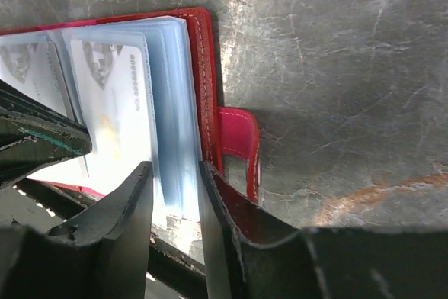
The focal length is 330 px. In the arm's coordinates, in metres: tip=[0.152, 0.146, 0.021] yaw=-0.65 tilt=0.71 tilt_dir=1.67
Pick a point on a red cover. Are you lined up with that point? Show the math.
Red cover: pixel (204, 75)
Where the gripper would land if it went straight down: (182, 162)
Gap right in the picture ≈ 0.009 m
Gap up in the picture ≈ 0.042 m
Picture right, in the arm's axes = (cos(yaw), sin(yaw)) = (cos(-0.65), sin(-0.65)) = (0.796, -0.605)
Picture up, in the arm's axes = (-sin(yaw), cos(yaw)) = (0.605, 0.796)
Move = gap right * picture right + gap up * picture up = 0.009 * (0.796, -0.605) + 0.042 * (0.605, 0.796) = (0.033, 0.028) m
Target = tip + move = (0.152, 0.146) + (0.033, 0.028) = (0.185, 0.174) m
Length of the move = sqrt(0.033^2 + 0.028^2) = 0.043 m
Lined up (within 0.02 m)? 0.043 >= 0.02, so no
